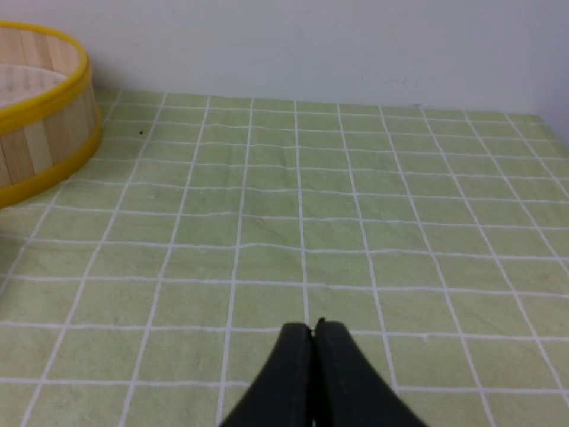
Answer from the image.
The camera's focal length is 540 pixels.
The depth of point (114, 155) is 0.495 metres.
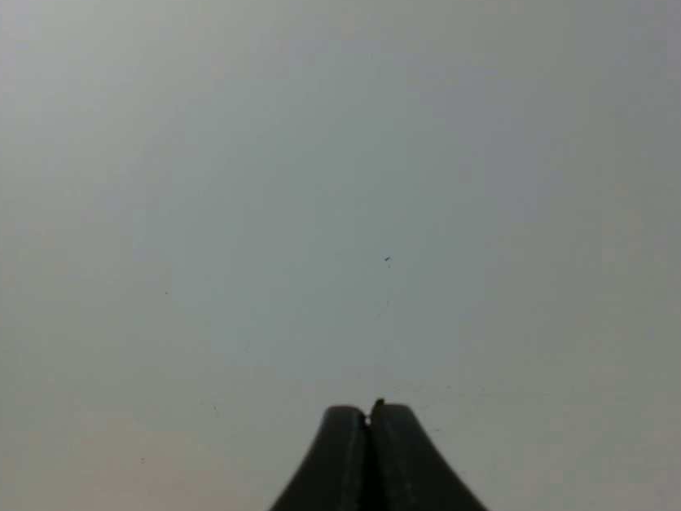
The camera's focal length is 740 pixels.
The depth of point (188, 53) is 0.780 metres.
